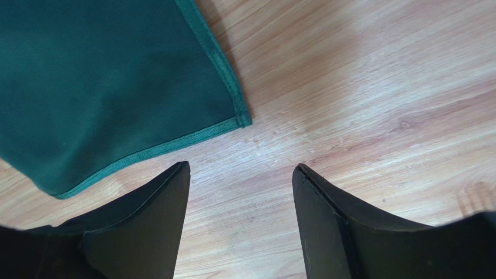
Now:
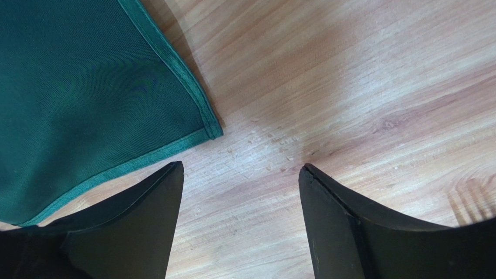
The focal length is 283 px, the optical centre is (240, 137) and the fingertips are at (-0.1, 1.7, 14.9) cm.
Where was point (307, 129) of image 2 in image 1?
[329, 124]
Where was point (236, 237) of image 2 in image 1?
[253, 224]
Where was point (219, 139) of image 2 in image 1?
[248, 128]
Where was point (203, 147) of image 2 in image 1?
[232, 135]
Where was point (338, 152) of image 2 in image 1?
[356, 147]
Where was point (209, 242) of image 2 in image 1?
[226, 227]
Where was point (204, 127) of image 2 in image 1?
[235, 116]
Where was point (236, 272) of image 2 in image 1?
[249, 259]
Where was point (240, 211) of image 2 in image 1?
[259, 198]
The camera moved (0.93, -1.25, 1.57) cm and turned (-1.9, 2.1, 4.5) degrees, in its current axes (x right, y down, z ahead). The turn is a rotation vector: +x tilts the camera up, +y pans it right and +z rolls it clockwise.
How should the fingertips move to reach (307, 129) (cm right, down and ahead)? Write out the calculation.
In image 1: (329, 124)
Lens distortion: small
With the camera's turn undone = (329, 124) rotated by (1.9, -2.1, -4.5) degrees = (316, 108)
Parallax in y = 108 − 129 = -21 px
Pixels from centre = 108 − 137 = -29 px
Depth = (focal length × move down − pixels from centre × move ahead) ÷ parallax = (283 × (-1.25) − (-29) × 1.57) ÷ (-21) = (-353.75 − (-45.53)) ÷ (-21) = -308.22 ÷ (-21) = 14.7 cm
Right of the camera = (x − centre x) × depth ÷ focal length = (307 − 240) × 14.7 ÷ 283 = 3.5 cm
Down from the camera = (y − centre y) × depth ÷ focal length = (129 − 137) × 14.7 ÷ 283 = -0.4 cm
From the fingertips = (right, down, depth) − fingertips = (3.5, -0.4, 14.7) − (-0.1, 1.7, 14.9) = (3.6, -2.1, -0.2) cm
Between the fingers? maybe
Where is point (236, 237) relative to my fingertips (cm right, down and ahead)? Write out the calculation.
In image 1: (253, 224)
Lens distortion: small
With the camera's turn undone = (253, 224) rotated by (1.9, -2.1, -4.5) degrees = (249, 213)
Parallax in y = 213 − 237 = -24 px
Pixels from centre = 213 − 137 = 76 px
Depth = (focal length × move down − pixels from centre × move ahead) ÷ parallax = (283 × (-1.25) − 76 × 1.57) ÷ (-24) = (-353.75 − 119.32) ÷ (-24) = -473.07 ÷ (-24) = 19.7 cm
Right of the camera = (x − centre x) × depth ÷ focal length = (236 − 240) × 19.7 ÷ 283 = -0.3 cm
Down from the camera = (y − centre y) × depth ÷ focal length = (237 − 137) × 19.7 ÷ 283 = 7.0 cm
From the fingertips = (right, down, depth) − fingertips = (-0.3, 7.0, 19.7) − (-0.1, 1.7, 14.9) = (-0.2, 5.3, 4.8) cm
Between the fingers? no
